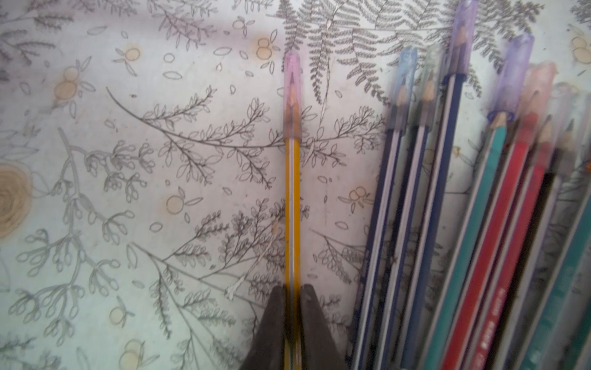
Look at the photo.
[request] Camera-to-translucent cover seen at (509,85) range?
[reply] 11.0 cm.
[request] What's the real length of the translucent cover seen at (509,85), longest dimension?
[reply] 4.5 cm.
[request] What's the 3D distance the translucent cover seen at (509,85) to the yellow pencil seen at (292,124)?
[reply] 11.7 cm.
